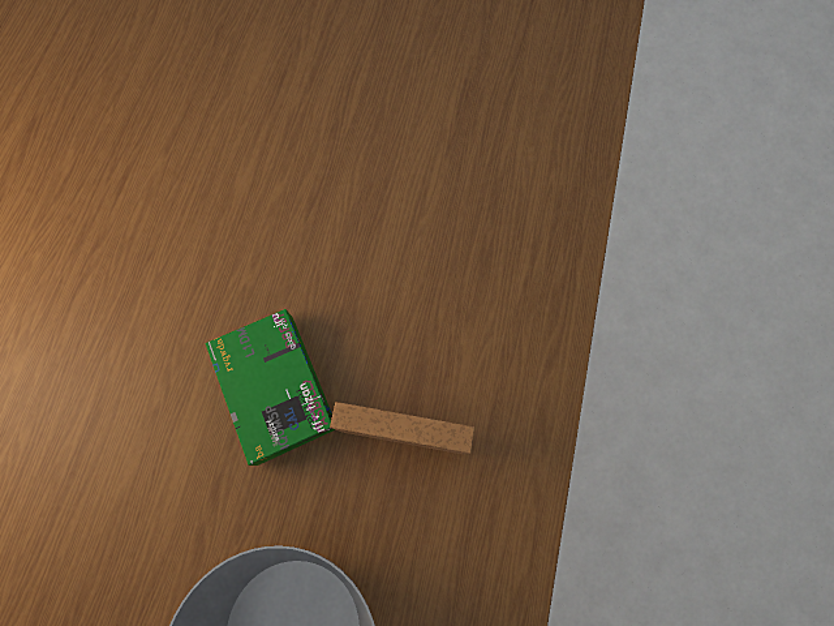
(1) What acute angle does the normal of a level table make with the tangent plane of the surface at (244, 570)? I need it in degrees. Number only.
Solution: 18
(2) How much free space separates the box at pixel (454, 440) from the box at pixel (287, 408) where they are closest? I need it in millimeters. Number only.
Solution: 4
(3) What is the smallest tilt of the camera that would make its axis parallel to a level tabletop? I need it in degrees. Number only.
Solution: 74
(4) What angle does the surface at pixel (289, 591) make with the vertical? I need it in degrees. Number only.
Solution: 90
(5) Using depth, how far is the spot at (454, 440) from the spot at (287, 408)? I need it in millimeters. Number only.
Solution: 169
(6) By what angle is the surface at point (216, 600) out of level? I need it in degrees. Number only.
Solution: 72
